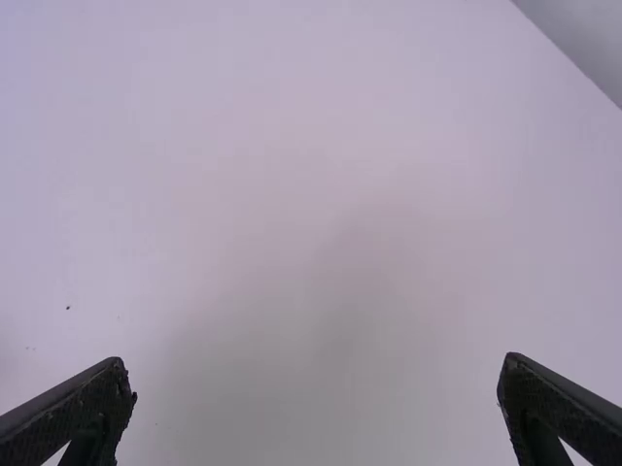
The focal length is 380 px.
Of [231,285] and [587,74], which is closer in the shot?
[231,285]

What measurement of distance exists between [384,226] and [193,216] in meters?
0.098

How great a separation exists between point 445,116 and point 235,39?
0.128 m

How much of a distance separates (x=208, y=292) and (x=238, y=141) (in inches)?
3.09

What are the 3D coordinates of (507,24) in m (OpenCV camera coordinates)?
(0.131, -0.143, 0.252)

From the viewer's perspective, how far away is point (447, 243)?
21.0cm

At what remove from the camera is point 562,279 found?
8.72 inches

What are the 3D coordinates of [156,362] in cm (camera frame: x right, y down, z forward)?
(-6.9, 5.6, 16.9)

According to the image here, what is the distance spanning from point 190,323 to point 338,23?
0.188 metres

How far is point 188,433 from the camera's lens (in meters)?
0.166

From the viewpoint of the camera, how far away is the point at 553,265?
0.729 feet

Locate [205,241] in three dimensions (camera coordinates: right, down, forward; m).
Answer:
(-0.051, 0.002, 0.184)

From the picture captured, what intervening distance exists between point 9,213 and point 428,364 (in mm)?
210

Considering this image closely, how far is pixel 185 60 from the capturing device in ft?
0.655

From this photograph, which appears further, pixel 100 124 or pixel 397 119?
pixel 397 119

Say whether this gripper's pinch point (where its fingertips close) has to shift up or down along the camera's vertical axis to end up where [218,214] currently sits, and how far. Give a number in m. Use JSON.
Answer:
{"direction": "up", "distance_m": 0.046}

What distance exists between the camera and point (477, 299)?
0.207 m

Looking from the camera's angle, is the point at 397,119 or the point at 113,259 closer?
the point at 113,259

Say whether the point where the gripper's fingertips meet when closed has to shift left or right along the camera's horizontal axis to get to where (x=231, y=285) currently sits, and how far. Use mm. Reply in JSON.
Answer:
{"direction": "left", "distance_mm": 39}

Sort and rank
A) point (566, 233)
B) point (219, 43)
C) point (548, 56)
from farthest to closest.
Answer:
point (548, 56) → point (566, 233) → point (219, 43)

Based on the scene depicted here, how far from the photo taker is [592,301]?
0.223 metres

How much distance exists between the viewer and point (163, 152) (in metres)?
0.188

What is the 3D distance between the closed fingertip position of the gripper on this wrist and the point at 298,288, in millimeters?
94

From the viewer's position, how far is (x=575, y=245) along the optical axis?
0.229 m

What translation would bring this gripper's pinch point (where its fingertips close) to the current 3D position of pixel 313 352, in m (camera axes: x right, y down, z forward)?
(0.000, 0.021, 0.089)

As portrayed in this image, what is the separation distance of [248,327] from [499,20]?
25.3 centimetres

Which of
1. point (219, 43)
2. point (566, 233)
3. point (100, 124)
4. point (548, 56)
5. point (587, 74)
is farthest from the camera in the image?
point (587, 74)
